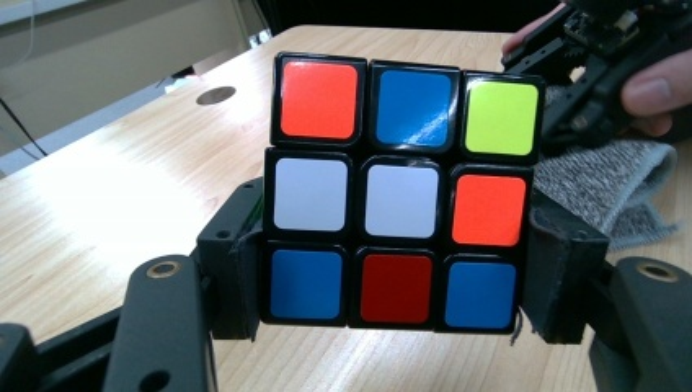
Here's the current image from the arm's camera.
Query: Quick one: depth of the cube near <400, 191>?
[A] 11 centimetres
[B] 8 centimetres
Result: [B]
Query: What's the distance to pixel <263, 79> from the camera position?
[A] 44 centimetres
[B] 12 centimetres
[C] 87 centimetres
[D] 23 centimetres
Result: [A]
Query: Guess how far pixel <160, 180> is from the lens.
[A] 56 centimetres
[B] 30 centimetres
Result: [B]
